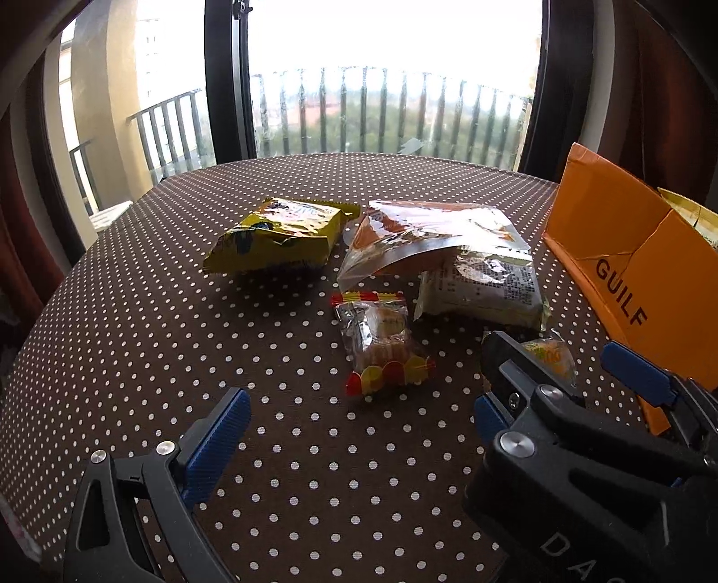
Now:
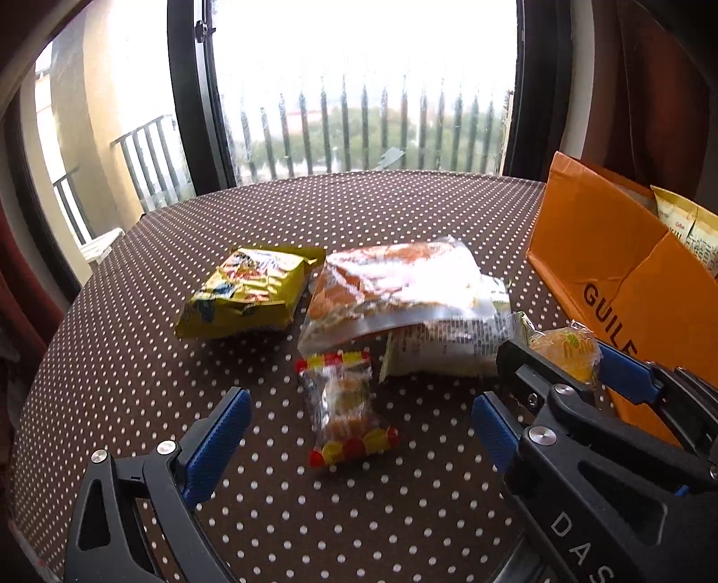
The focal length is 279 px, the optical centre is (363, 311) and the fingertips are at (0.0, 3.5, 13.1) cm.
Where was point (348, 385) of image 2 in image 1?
[388, 313]
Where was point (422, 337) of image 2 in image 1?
[458, 279]
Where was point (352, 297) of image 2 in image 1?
[400, 227]
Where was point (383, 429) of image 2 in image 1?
[422, 358]
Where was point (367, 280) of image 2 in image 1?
[413, 217]
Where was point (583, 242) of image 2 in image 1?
[595, 221]
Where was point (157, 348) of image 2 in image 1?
[178, 285]
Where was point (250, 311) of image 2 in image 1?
[290, 243]
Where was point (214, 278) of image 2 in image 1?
[250, 218]
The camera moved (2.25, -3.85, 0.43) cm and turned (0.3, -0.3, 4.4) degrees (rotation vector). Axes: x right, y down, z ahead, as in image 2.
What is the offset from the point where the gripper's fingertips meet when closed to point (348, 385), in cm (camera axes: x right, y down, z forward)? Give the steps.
In image 1: (388, 313)
Lens distortion: small
With the camera's turn undone = (388, 313) rotated by (-0.3, 0.3, -4.4) degrees = (390, 312)
Parallax in y = 312 - 385 = -73 px
Pixels from centre = 312 - 311 = 1 px
Depth = (focal length * move down - pixels from centre * move ahead) / parallax = (279 * (-3.85) - 1 * 0.43) / (-73) = (-1074.15 - 0.43) / (-73) = -1074.58 / (-73) = 14.7 cm
Right of the camera = (x - centre x) * depth / focal length = (348 - 363) * 14.7 / 279 = -0.8 cm
Down from the camera = (y - centre y) * depth / focal length = (385 - 311) * 14.7 / 279 = 3.9 cm
From the fingertips = (right, down, depth) - fingertips = (-0.8, 3.9, 14.7) - (0.0, 3.5, 13.1) = (-0.8, 0.4, 1.6) cm
Would closing now pinch that exact spot? maybe
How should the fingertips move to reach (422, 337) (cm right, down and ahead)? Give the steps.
In image 1: (458, 279)
Lens distortion: small
With the camera's turn undone = (458, 279) rotated by (-0.3, 0.3, -4.4) degrees = (457, 273)
Parallax in y = 273 - 337 = -64 px
Pixels from centre = 273 - 311 = -38 px
Depth = (focal length * move down - pixels from centre * move ahead) / parallax = (279 * (-3.85) - (-38) * 0.43) / (-64) = (-1074.15 - (-16.34)) / (-64) = -1057.81 / (-64) = 16.5 cm
Right of the camera = (x - centre x) * depth / focal length = (422 - 363) * 16.5 / 279 = 3.5 cm
Down from the camera = (y - centre y) * depth / focal length = (337 - 311) * 16.5 / 279 = 1.5 cm
From the fingertips = (right, down, depth) - fingertips = (3.5, 1.5, 16.5) - (0.0, 3.5, 13.1) = (3.5, -2.0, 3.4) cm
Would closing now pinch that exact spot? no
